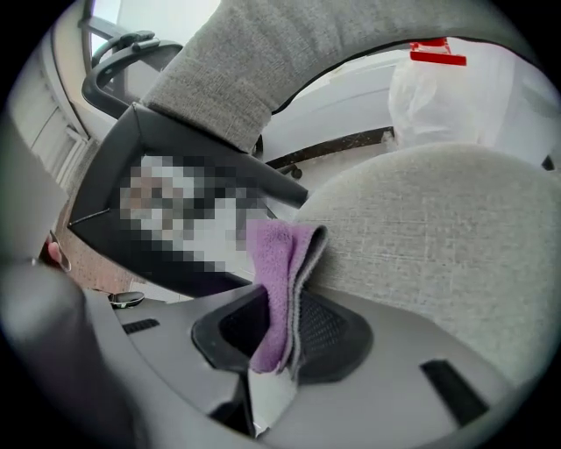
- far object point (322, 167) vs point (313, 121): Point (322, 167)
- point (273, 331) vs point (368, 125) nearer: Point (273, 331)
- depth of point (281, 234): 10.0 centimeters
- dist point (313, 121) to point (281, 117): 16.9 centimeters
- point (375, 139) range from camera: 54.7 centimeters
